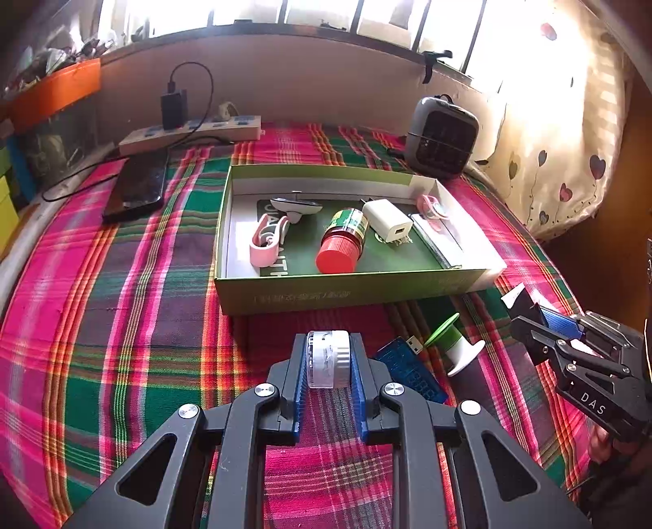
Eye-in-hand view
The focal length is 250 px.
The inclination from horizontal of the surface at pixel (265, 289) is 87°.
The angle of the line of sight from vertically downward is 44°.
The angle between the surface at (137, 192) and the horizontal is 1°.
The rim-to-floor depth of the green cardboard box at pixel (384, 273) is 3.6 cm.
